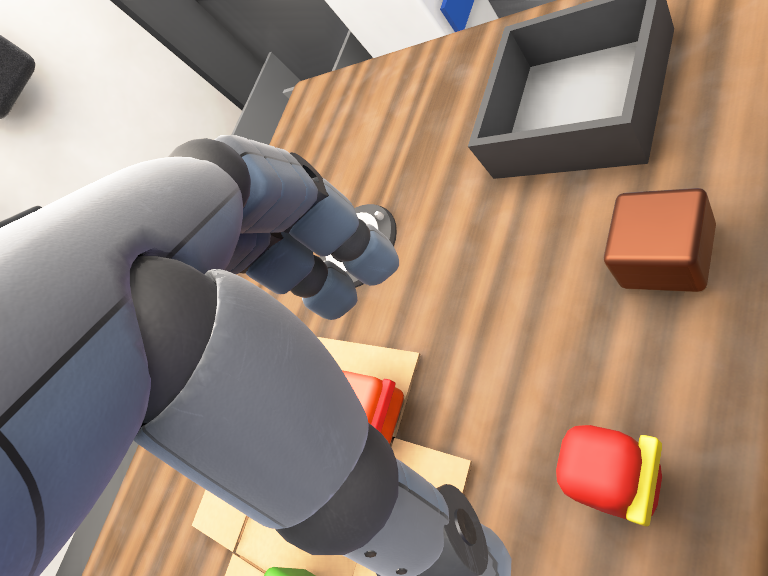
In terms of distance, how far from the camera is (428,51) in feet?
2.329

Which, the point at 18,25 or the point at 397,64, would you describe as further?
the point at 18,25

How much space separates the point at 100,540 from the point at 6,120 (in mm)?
1316

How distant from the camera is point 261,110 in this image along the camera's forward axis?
1930mm

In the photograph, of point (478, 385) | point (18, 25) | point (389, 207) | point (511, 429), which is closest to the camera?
point (511, 429)

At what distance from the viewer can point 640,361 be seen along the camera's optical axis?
1.276ft

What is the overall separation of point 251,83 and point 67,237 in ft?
7.556

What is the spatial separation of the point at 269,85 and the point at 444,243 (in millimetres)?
1631

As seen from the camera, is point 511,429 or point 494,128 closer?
point 511,429

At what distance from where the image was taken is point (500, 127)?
1.763 ft

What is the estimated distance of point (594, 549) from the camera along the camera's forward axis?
357 millimetres

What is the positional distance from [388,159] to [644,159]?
0.306 m

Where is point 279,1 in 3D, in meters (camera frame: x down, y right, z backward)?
(-0.977, -0.356, -1.841)

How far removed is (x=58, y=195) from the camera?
1.599m

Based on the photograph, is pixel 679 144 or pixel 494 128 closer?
pixel 679 144

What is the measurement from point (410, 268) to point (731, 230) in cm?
28.4

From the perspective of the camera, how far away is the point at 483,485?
0.420 metres

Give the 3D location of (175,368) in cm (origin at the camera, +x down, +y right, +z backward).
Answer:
(1.0, -2.6, -6.8)

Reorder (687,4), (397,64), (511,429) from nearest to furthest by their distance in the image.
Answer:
(511,429) → (687,4) → (397,64)

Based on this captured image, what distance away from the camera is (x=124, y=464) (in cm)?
185.1

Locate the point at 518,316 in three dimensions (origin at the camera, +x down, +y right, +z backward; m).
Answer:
(0.024, 0.116, -0.464)

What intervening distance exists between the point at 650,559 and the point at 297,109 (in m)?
0.755

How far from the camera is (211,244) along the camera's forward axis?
0.291 ft
